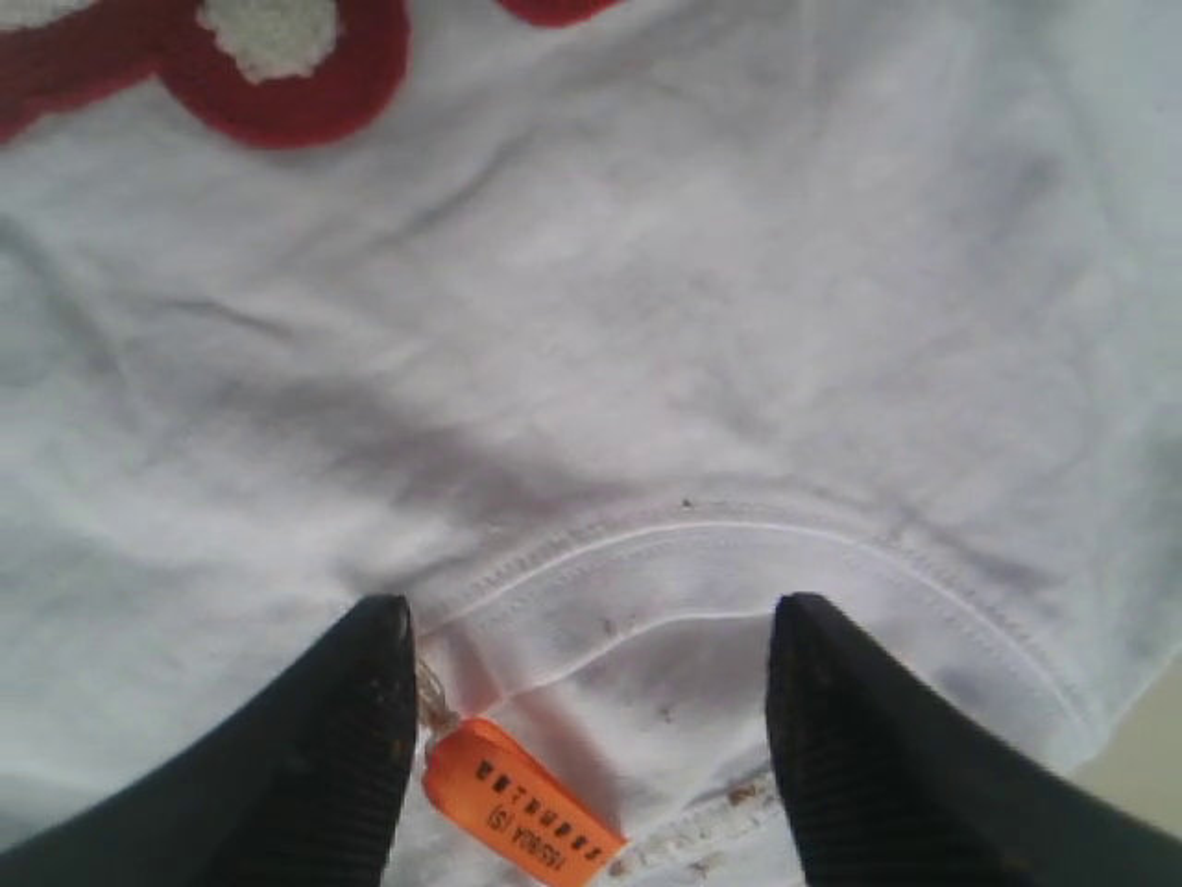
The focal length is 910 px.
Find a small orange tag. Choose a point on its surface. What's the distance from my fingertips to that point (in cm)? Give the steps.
Where the fingertips would meet: pixel (600, 660), depth ≈ 12.0 cm
Small orange tag: pixel (512, 808), depth ≈ 14.3 cm
Ahead = object depth - fingertip depth = 14.3 - 12.0 = 2.3 cm
Right of the fingertips ≈ -1.3 cm
Down from the fingertips ≈ 2.9 cm
Distance = sqrt(ahead^2 + right^2 + down^2) = sqrt(2.3^2 + (-1.3)^2 + 2.9^2) = 3.9 cm
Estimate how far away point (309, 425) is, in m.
0.14
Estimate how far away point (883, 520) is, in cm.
17.0
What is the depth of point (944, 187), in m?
0.16
